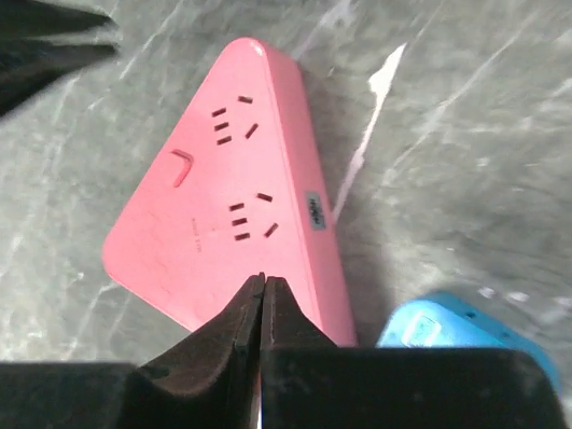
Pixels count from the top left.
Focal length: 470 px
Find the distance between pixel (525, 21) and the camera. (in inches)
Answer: 6.1
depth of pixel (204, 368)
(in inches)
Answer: 3.0
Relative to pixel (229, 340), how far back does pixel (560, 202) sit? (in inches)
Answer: 2.4
